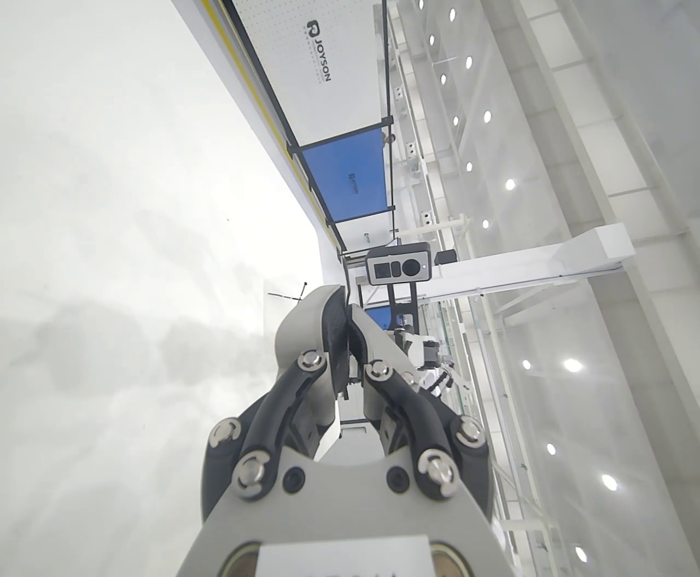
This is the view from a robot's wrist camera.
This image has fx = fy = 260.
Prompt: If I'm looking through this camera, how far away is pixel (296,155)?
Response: Approx. 2346 millimeters.

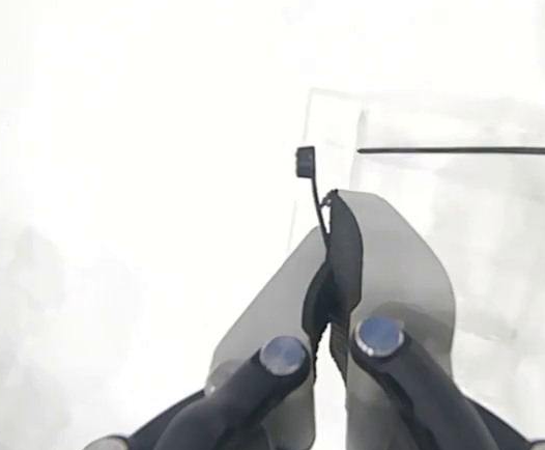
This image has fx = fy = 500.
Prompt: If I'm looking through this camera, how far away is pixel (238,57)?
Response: Approx. 232 millimeters.

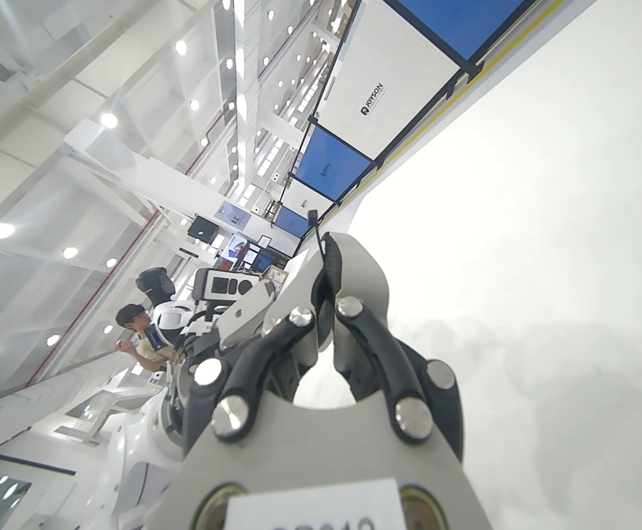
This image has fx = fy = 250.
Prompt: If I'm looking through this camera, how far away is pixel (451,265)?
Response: Approx. 243 millimeters.

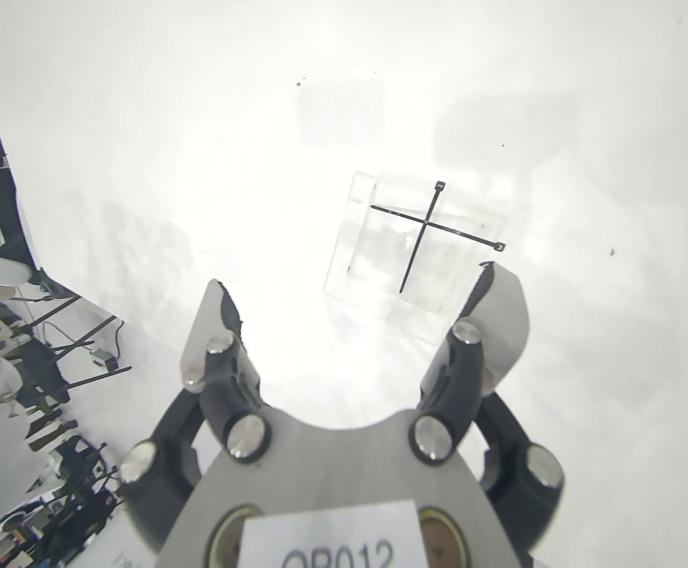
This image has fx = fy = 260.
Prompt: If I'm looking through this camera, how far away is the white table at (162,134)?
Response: Approx. 258 millimeters.

